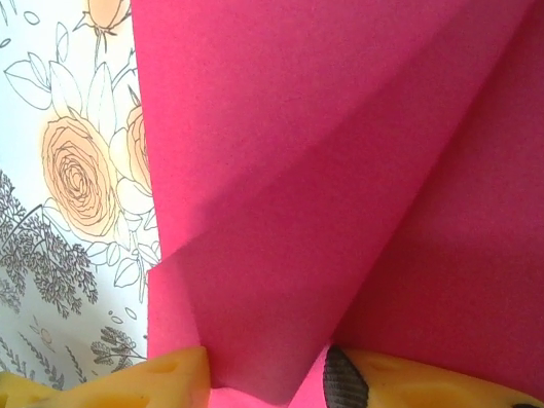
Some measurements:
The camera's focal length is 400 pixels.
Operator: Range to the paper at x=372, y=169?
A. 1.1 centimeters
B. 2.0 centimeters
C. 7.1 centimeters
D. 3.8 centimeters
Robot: C
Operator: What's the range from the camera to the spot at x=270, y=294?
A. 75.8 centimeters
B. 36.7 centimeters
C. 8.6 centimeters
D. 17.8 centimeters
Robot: C
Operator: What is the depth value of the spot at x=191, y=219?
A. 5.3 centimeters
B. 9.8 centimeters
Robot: B
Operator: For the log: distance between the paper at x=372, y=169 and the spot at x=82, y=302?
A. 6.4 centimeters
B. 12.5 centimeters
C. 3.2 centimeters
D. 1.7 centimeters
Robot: B
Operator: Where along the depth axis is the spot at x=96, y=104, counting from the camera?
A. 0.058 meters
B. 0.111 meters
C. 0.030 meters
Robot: B
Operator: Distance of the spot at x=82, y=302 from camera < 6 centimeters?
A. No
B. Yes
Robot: A
